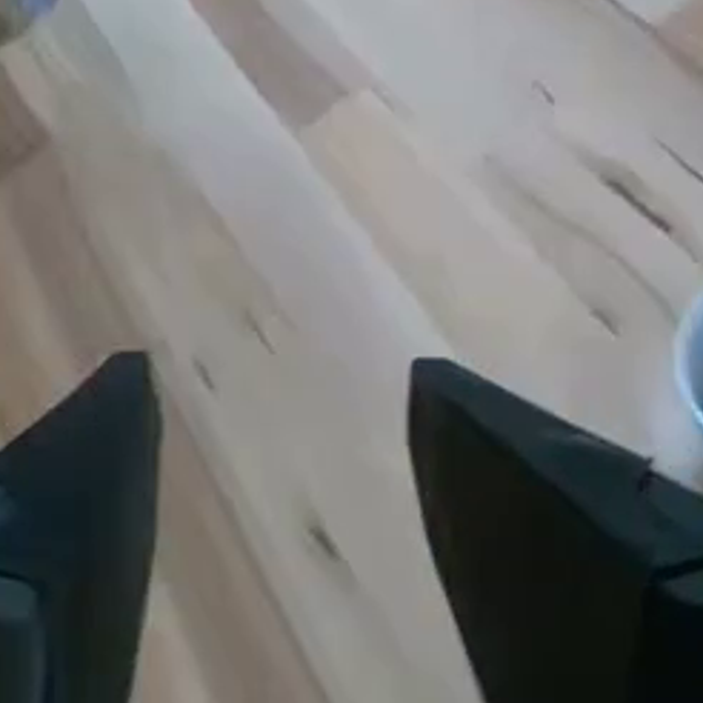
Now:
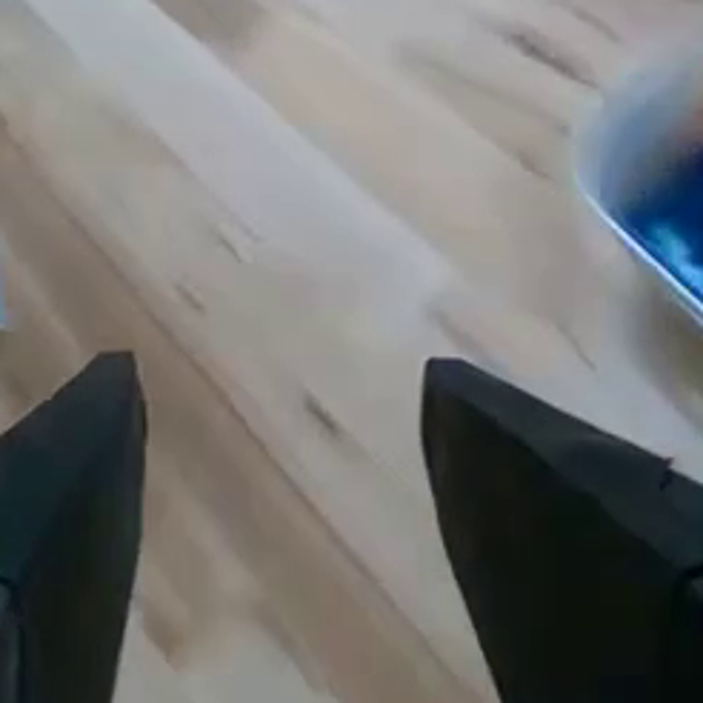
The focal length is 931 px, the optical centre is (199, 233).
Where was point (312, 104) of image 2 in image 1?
[377, 198]
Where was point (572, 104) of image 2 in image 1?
[659, 260]
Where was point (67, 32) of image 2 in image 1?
[134, 67]
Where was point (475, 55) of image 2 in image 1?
[561, 185]
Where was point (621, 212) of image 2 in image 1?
out of view
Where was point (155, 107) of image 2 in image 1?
[210, 164]
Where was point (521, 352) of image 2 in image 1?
hidden
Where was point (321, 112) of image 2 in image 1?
[384, 209]
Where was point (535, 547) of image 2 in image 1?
on the gripper
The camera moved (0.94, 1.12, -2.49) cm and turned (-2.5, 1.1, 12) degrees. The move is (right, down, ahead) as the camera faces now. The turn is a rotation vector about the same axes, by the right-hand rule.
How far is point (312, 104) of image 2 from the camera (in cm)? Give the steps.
Match in image 1: (377, 198)
Lens distortion: small
With the camera's turn undone = (377, 198) rotated by (2.5, -1.1, -12) degrees = (344, 123)
Parallax in x = 344 - 312 = 32 px
Pixels from centre = 344 - 199 = 145 px
Depth = (focal length * move right - pixels from centre * move ahead) / parallax = (931 * 0.94 - 145 * (-2.49)) / 32 = (875.14 - (-361.05)) / 32 = 1236.19 / 32 = 38.6 cm
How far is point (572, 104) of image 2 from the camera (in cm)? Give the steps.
Match in image 1: (659, 260)
Lens distortion: small
With the camera's turn undone = (659, 260) rotated by (2.5, -1.1, -12) degrees = (629, 126)
Parallax in x = 629 - 572 = 57 px
Pixels from centre = 629 - 199 = 430 px
Depth = (focal length * move right - pixels from centre * move ahead) / parallax = (931 * 0.94 - 430 * (-2.49)) / 57 = (875.14 - (-1070.7)) / 57 = 1945.84 / 57 = 34.1 cm
